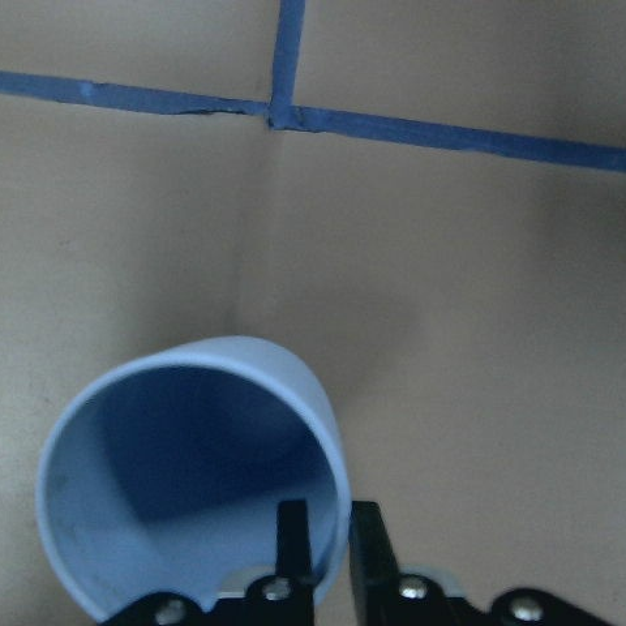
1. In the left-right direction, how far is the cup from the fingers?
(a) right: 55 mm
(b) left: 55 mm
b
2. Along the approach axis only, how far from the fingertips to the cup?
(a) 29 mm
(b) 13 mm
(c) 63 mm
(d) 6 mm
c
